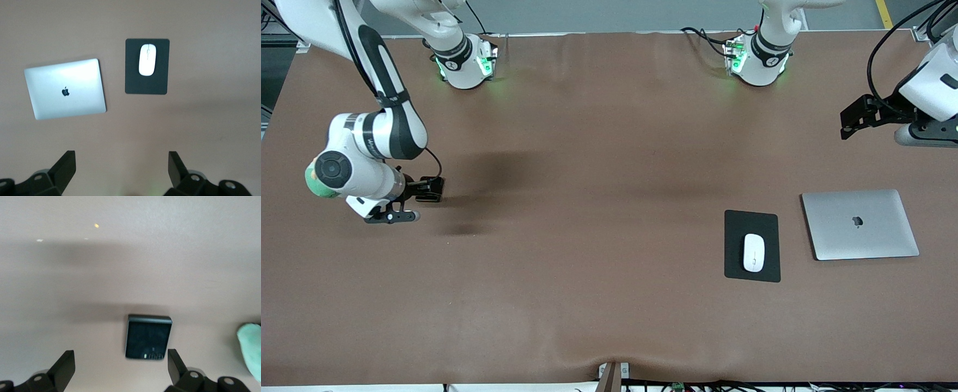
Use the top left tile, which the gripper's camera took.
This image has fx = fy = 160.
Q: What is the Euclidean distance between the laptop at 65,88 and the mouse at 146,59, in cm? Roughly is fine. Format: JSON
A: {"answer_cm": 34}
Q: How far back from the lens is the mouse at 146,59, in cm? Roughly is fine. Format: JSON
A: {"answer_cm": 58}
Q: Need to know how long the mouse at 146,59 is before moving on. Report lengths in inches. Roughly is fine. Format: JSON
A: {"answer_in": 5}
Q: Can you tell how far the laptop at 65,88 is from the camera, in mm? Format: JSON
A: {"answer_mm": 626}
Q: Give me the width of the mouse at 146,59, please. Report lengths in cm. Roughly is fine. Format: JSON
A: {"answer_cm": 6}
